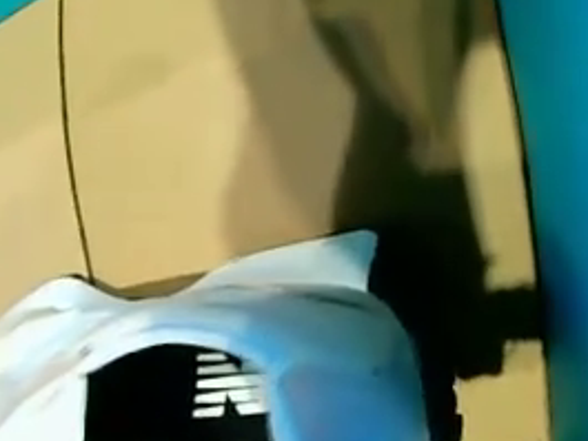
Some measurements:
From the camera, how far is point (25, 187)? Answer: 230 mm from the camera.
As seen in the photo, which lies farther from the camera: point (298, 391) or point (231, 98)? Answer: That would be point (231, 98).
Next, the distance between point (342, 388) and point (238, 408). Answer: They're about 86 mm apart.
